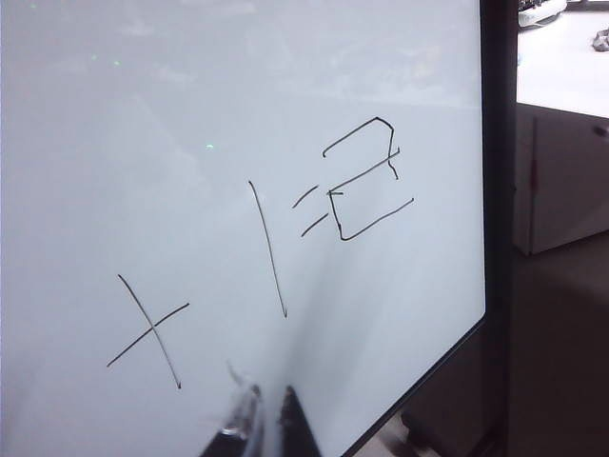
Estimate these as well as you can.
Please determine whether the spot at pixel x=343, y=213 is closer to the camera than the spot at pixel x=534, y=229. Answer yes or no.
yes
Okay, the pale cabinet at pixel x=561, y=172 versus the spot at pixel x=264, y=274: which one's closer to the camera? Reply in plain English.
Closer: the spot at pixel x=264, y=274
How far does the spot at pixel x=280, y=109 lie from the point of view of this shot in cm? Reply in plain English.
29.1 cm.
